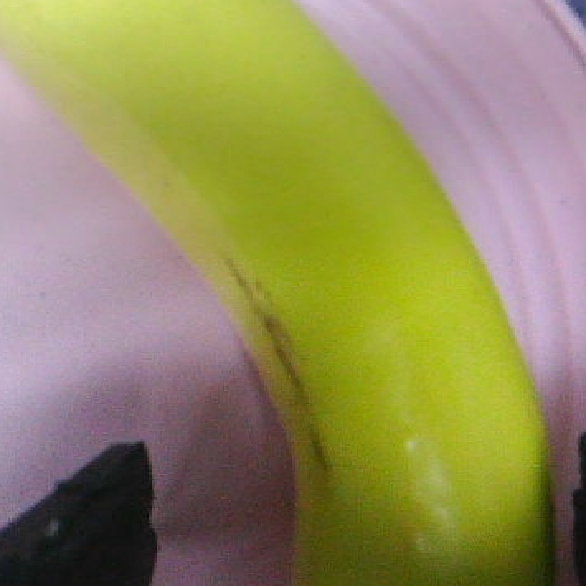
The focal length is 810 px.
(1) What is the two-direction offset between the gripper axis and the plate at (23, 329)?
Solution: Go 56 mm to the left and 20 mm up.
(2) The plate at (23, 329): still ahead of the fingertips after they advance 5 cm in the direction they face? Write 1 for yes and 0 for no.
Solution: 0
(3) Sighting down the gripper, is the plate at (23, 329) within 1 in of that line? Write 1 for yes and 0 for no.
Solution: 0
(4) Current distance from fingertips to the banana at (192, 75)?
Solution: Looks like 67 mm.
